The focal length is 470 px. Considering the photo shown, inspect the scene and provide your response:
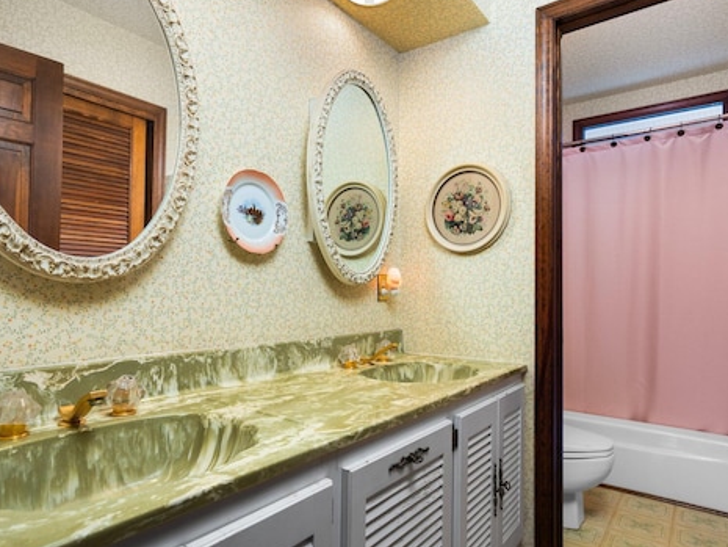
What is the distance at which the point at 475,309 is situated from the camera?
2.04m

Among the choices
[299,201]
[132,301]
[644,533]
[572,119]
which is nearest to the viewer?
[132,301]

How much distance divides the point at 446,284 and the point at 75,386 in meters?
1.49

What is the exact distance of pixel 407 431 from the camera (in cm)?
121

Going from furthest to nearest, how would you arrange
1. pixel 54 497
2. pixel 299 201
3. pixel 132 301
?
pixel 299 201, pixel 132 301, pixel 54 497

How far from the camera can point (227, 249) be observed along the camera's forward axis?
4.87 ft

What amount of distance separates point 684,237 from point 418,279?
5.58 ft

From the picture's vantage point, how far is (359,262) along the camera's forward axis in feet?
6.49

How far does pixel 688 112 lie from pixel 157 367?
12.0 ft

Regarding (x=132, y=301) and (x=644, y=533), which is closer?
(x=132, y=301)

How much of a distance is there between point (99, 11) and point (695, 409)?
3.25 m

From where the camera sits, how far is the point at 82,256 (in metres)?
1.11

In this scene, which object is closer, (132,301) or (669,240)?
(132,301)

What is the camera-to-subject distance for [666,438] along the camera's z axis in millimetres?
2558

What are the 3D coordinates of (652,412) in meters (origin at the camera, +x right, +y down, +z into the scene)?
(1.71, 0.83, 2.75)

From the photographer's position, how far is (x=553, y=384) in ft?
5.98

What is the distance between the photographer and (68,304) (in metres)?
1.12

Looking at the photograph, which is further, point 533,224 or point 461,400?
point 533,224

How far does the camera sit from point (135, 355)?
1236mm

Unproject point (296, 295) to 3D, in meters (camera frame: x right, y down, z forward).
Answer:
(-0.25, 0.08, 1.74)

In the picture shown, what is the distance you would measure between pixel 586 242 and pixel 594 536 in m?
1.73

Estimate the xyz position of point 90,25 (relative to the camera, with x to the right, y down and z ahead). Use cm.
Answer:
(-67, -60, 115)

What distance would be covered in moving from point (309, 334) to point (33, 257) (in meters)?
0.96
